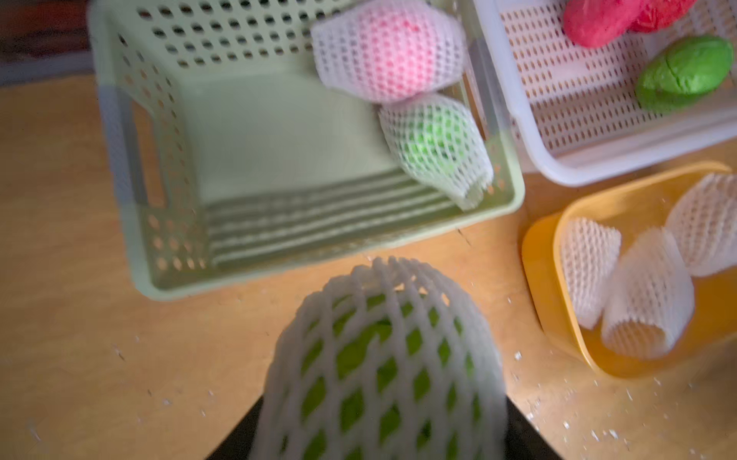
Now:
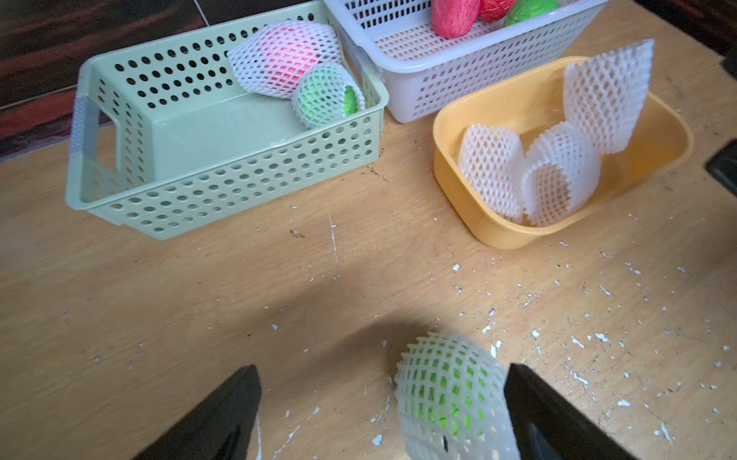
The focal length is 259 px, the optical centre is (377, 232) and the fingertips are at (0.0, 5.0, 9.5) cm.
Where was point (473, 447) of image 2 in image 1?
out of view
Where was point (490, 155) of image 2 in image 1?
[592, 265]
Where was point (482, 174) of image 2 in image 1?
[579, 285]
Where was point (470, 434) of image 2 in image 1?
out of view
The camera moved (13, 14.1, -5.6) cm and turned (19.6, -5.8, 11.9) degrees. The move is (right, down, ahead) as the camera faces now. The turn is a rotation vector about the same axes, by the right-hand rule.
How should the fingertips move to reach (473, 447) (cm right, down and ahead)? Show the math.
Match in image 1: out of view, so can't triangulate
Depth by eye ≈ 14.0 cm
Right of the camera ≈ 5.2 cm
Down from the camera ≈ 10.9 cm
Offset = (right, down, depth) - fingertips = (5.2, 10.9, 14.0) - (0.0, 5.0, 9.5) = (5.2, 5.9, 4.5) cm
Between the fingers? no
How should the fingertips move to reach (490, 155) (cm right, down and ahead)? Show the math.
Match in image 1: (592, 265)
Lens distortion: small
With the camera's turn undone = (592, 265) rotated by (-19.6, 5.8, -11.9) degrees = (674, 311)
Disparity in x = 674 - 490 = 184 px
Pixels from centre = 674 - 377 = 297 px
Depth = (focal length × move right - pixels from centre × move ahead) / disparity = (259 × 13 - 297 × (-5.6)) / 184 = (3367 - (-1663.2)) / 184 = 5030.2 / 184 = 27.3 cm
Right of the camera ≈ 11.9 cm
Down from the camera ≈ -7.7 cm
Offset = (right, down, depth) - fingertips = (11.9, -7.7, 27.3) - (0.0, 5.0, 9.5) = (11.9, -12.7, 17.8) cm
Between the fingers? no
